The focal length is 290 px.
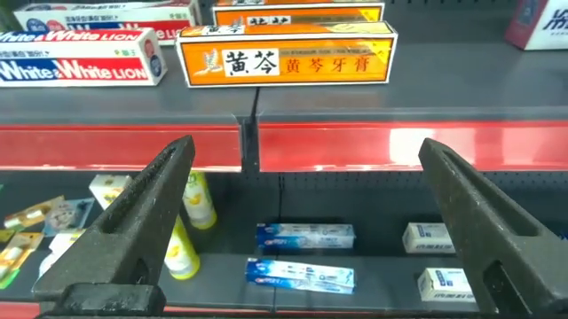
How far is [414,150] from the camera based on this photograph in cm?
24.3

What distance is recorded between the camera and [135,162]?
0.864ft
